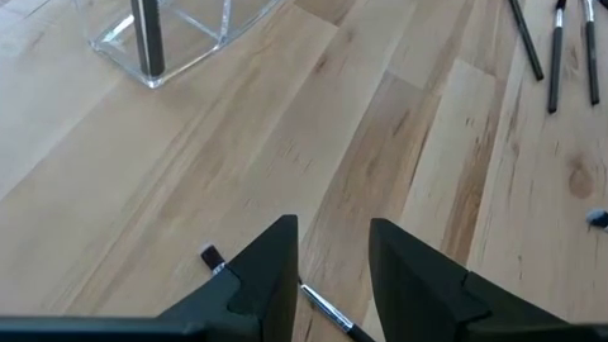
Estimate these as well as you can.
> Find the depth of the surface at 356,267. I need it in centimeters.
21.2 cm
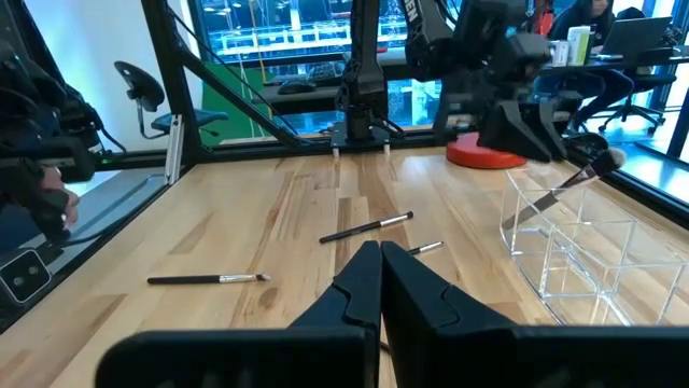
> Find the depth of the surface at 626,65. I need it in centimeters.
209.2 cm
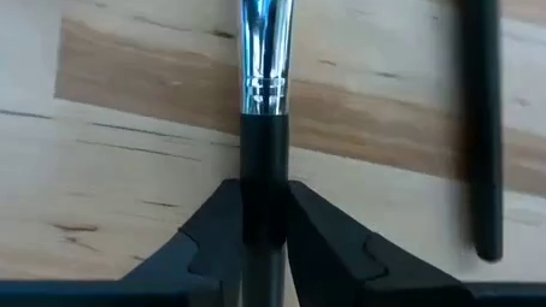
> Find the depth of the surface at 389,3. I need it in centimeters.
9.8 cm
